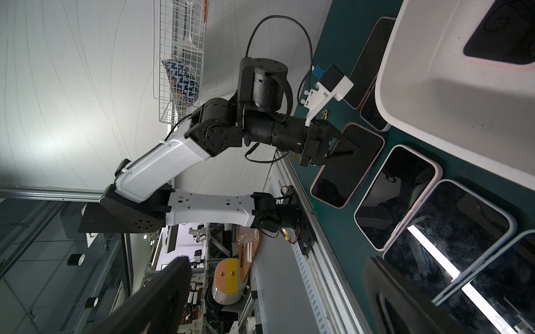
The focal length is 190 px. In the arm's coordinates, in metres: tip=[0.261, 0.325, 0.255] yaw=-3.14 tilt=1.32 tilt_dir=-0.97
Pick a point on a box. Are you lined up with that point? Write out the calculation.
Box: pixel (449, 100)
Going straight down, the gripper lands at: (496, 268)
Offset right in the image: about 0.028 m (as if seen from straight overhead; perspective puts the point's pixel left of the landing spot)
Offset up in the image: about 0.175 m
Image right, in the arm's axes = (cos(yaw), sin(yaw)) = (cos(-3.14), sin(-3.14)) = (-1.000, -0.002)
Image up, in the arm's axes = (-sin(yaw), cos(yaw)) = (0.002, -1.000)
Move = offset right * image right + offset up * image up = 0.028 * (-1.000, -0.002) + 0.175 * (0.002, -1.000) = (-0.028, -0.175) m
New position = tip + move = (0.261, 0.325) + (-0.028, -0.175) = (0.233, 0.150) m
Length of the move = sqrt((-0.028)^2 + (-0.175)^2) = 0.177 m
Lined up (within 0.02 m)? 0.177 >= 0.02, so no
